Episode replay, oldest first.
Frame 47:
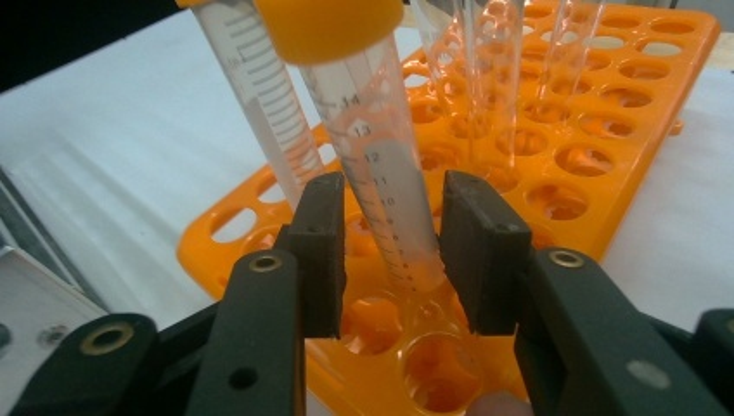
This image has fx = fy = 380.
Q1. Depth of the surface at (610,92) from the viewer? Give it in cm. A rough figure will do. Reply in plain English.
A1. That's 16 centimetres.

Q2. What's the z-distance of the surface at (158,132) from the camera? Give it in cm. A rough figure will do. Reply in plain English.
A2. Somewhere near 30 centimetres.

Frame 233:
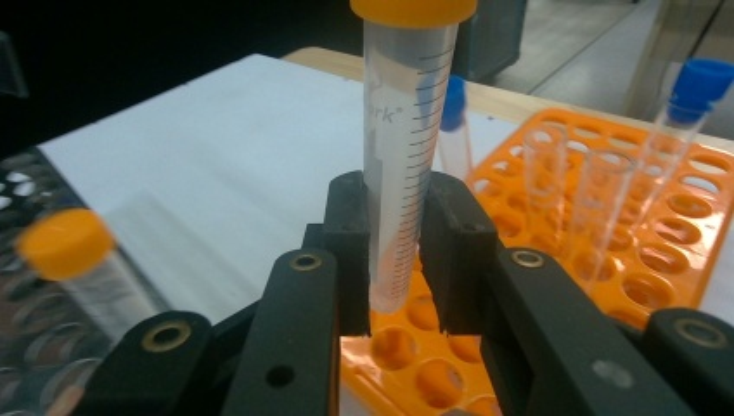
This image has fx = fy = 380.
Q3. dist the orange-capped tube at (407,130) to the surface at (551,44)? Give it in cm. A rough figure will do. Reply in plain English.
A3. About 254 centimetres apart.

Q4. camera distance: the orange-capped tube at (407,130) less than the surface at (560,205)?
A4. yep

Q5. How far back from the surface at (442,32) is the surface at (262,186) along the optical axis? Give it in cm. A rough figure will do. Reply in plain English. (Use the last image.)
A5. My estimate is 27 centimetres.

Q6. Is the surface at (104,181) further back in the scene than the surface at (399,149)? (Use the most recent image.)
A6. yep

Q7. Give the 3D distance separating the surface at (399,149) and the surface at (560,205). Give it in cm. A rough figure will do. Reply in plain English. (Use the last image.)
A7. Somewhere around 16 centimetres.

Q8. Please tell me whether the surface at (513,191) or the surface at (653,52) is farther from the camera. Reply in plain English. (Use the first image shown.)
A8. The surface at (653,52).

